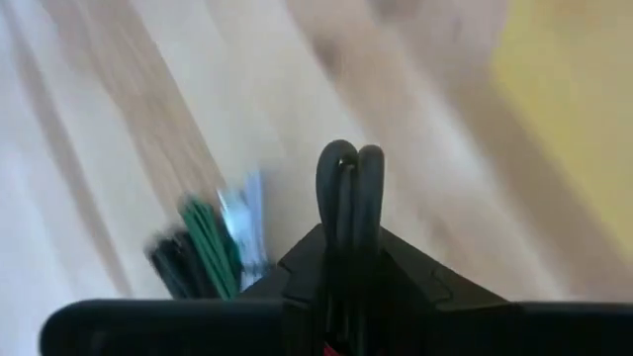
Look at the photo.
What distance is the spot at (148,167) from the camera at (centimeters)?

21.1 centimeters.

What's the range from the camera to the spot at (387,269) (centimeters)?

It's 8.0 centimeters away.

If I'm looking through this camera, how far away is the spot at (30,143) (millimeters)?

Its depth is about 231 millimeters.

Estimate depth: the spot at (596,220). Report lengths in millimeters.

Depth: 161 millimeters.

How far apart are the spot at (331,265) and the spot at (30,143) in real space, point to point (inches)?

It's about 10.3 inches.

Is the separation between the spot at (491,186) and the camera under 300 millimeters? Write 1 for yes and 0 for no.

1

